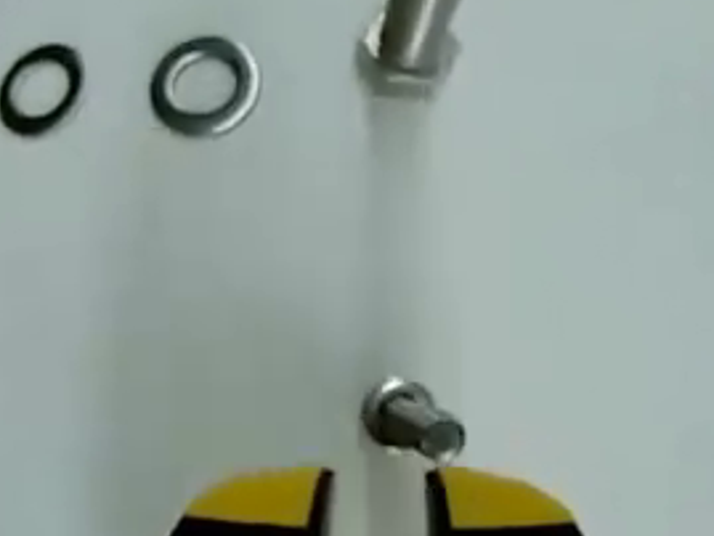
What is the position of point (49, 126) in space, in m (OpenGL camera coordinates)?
(-0.102, 0.045, -0.162)

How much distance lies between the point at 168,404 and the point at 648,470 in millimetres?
154

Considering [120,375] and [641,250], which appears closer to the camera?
[120,375]

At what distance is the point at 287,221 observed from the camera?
0.16m

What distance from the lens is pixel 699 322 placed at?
0.17 m

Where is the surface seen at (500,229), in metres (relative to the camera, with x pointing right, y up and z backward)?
(0.044, 0.012, -0.170)

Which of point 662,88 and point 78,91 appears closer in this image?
point 78,91

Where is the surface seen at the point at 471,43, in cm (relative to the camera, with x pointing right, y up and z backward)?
(4.0, 7.7, -18.0)

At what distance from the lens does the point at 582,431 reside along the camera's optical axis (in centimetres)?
16.2

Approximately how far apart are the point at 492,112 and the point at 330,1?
0.07 metres

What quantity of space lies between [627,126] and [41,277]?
204mm

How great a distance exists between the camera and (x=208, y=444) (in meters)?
0.15

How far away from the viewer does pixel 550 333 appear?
0.17m

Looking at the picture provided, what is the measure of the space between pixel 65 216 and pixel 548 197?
15.4 cm

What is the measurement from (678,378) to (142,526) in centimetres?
17.8

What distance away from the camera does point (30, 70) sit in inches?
6.48

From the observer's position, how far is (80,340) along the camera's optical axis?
15.3 cm

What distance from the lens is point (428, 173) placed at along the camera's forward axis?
0.17 m

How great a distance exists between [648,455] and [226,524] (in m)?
0.14

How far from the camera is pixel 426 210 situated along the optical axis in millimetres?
169
